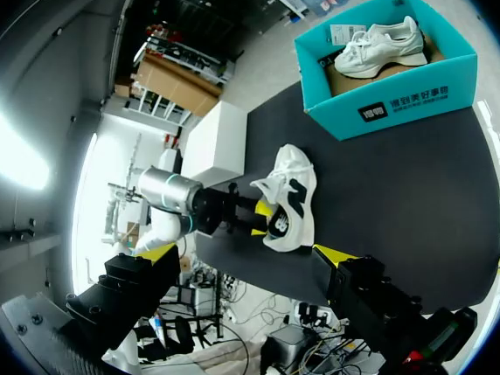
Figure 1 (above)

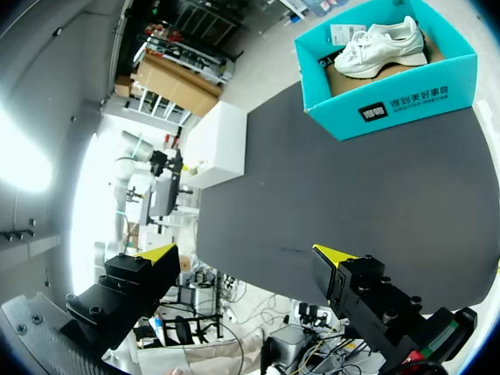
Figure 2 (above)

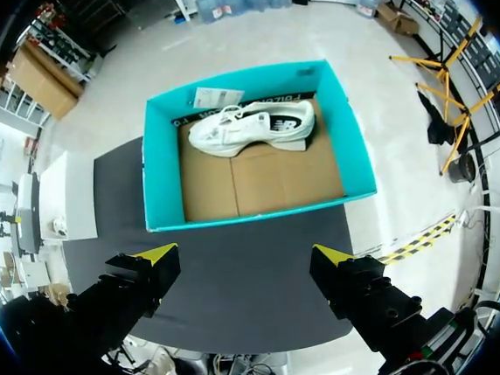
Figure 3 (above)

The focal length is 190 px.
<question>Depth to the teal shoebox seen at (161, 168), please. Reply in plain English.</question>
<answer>Roughly 36.9 cm from the viewpoint.</answer>
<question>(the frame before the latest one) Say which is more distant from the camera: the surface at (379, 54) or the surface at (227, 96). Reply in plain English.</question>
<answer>I think the surface at (227, 96).</answer>
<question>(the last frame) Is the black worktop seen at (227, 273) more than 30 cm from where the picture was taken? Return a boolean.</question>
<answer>True</answer>
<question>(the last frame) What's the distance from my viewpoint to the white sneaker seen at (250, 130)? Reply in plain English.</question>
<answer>Roughly 34.9 cm from the viewpoint.</answer>
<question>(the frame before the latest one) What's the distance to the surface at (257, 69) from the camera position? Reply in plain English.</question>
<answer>I'd say 239.6 cm.</answer>
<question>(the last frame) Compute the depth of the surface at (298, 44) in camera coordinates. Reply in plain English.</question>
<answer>Roughly 132.7 cm.</answer>
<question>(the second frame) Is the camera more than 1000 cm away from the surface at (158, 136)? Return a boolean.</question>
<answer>False</answer>
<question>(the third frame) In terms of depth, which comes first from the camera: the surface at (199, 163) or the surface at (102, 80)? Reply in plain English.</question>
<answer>Pretty sure it's the surface at (199, 163).</answer>
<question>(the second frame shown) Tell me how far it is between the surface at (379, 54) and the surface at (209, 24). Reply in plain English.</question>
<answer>Estimated: 469.0 cm.</answer>
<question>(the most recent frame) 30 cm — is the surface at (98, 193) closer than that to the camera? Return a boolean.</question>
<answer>False</answer>
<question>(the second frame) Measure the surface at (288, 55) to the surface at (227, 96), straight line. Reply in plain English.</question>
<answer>The distance is about 144.4 cm.</answer>
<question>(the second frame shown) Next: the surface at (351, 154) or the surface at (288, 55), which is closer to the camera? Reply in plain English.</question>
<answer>The surface at (351, 154) is the nearer one.</answer>
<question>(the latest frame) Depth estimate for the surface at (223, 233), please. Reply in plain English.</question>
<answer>Close to 43.1 cm.</answer>
